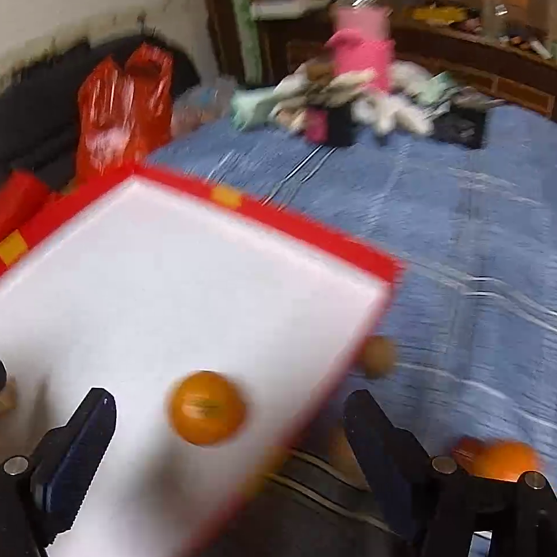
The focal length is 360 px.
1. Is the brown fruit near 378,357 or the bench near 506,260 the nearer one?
the brown fruit
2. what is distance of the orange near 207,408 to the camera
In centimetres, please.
14.5 centimetres
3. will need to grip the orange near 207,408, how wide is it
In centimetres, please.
3.6 centimetres
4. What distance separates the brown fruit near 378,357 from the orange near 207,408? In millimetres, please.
84 millimetres
